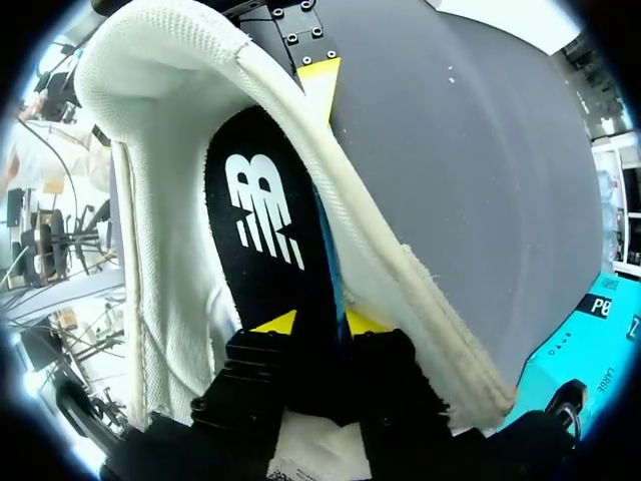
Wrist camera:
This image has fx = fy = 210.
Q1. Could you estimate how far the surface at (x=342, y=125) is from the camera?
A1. 4.8 in

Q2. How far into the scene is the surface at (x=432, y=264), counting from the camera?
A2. 4.9 in

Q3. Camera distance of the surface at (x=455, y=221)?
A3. 4.8 in

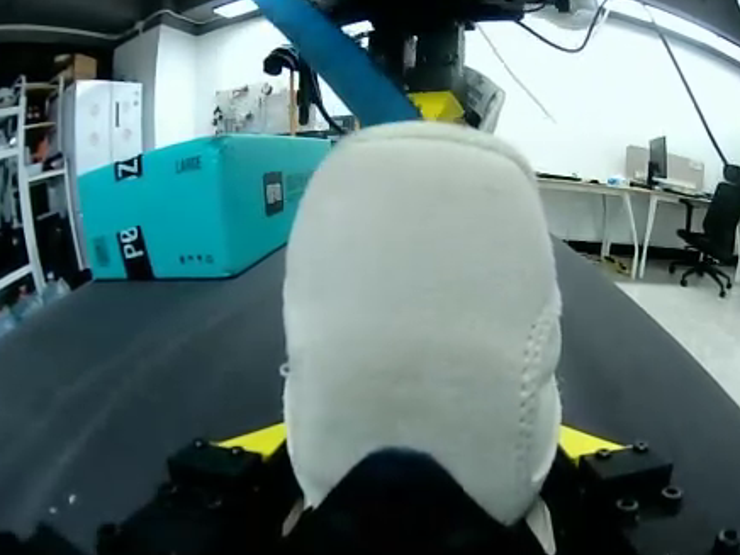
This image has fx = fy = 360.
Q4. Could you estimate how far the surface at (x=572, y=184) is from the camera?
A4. 89.9 in

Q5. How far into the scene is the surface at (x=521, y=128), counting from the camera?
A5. 106.7 in

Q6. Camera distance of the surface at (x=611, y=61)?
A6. 89.7 in

